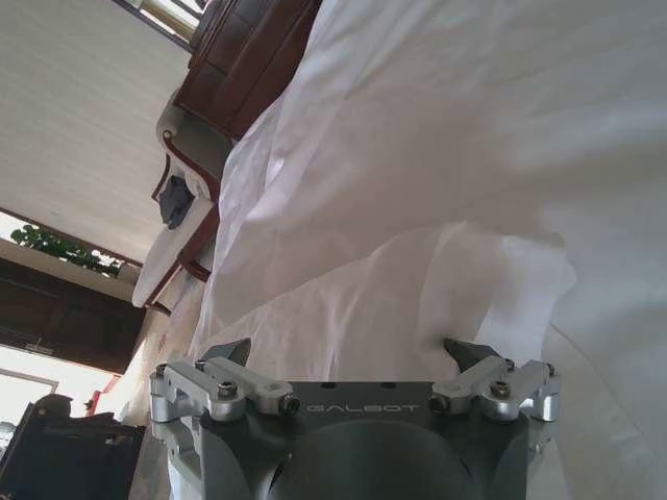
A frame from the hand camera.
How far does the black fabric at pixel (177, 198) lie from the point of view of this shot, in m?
Around 3.317 meters
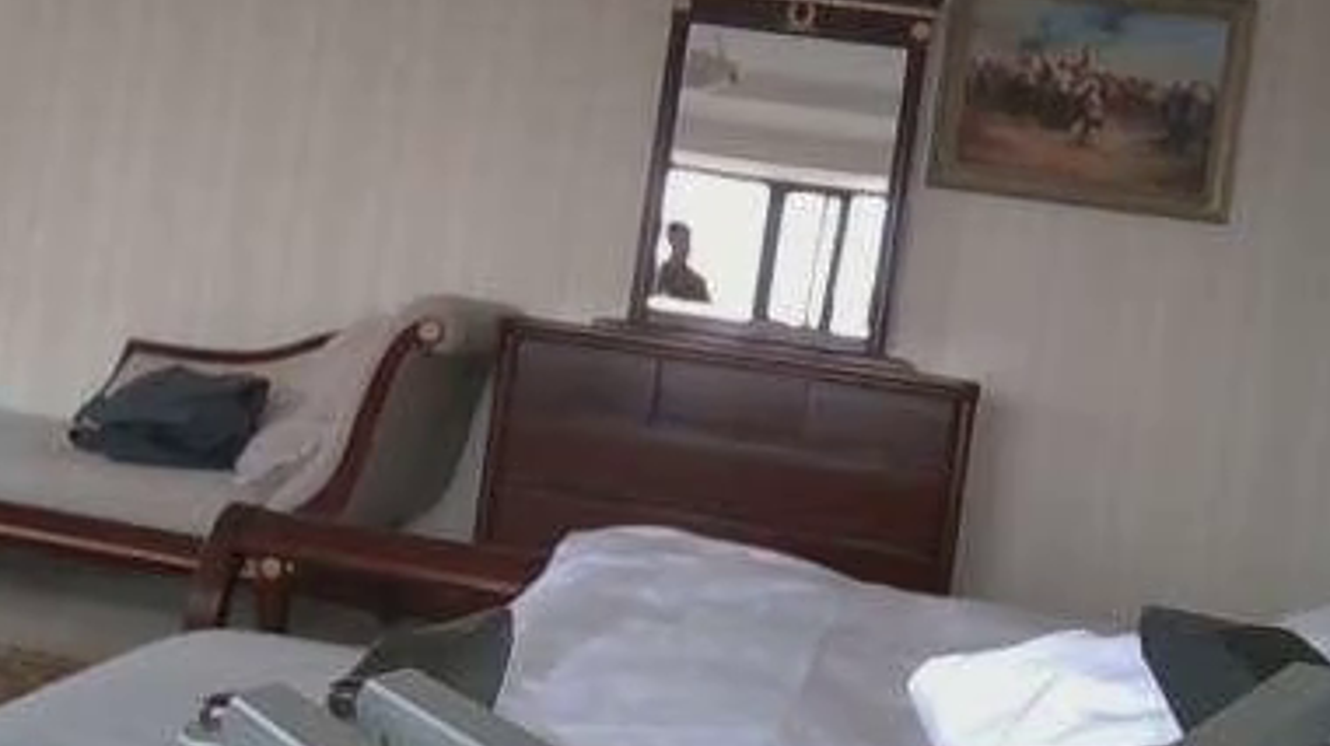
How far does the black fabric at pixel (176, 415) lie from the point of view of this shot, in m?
Around 3.339 meters
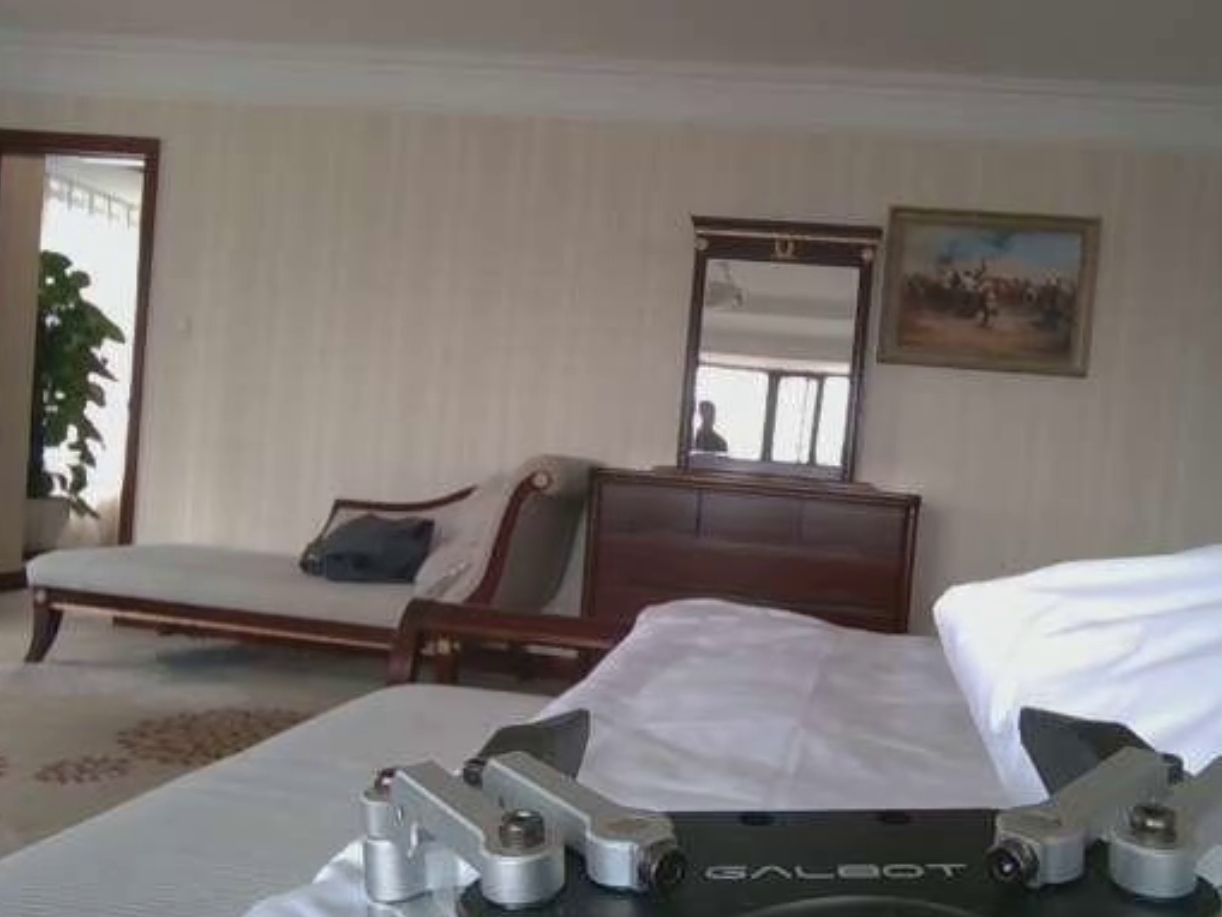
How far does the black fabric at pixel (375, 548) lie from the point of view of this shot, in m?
Around 3.347 meters
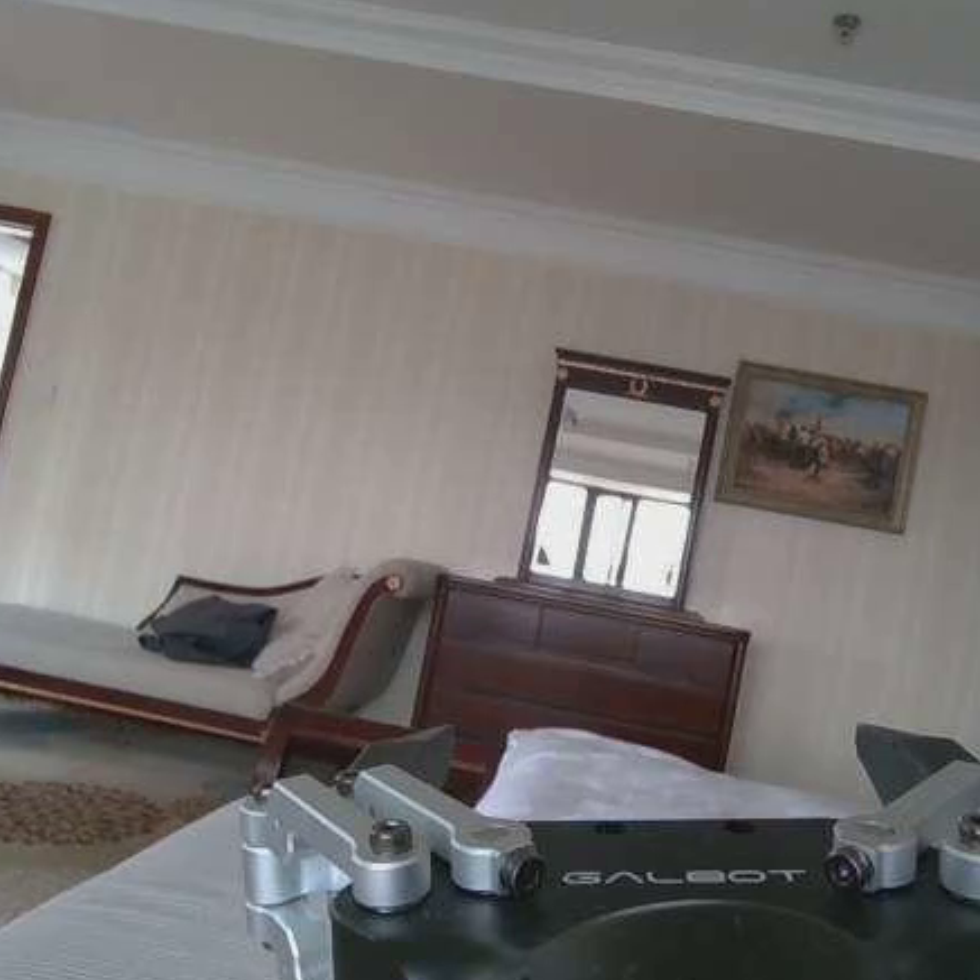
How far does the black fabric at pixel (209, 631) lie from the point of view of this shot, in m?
Around 3.172 meters
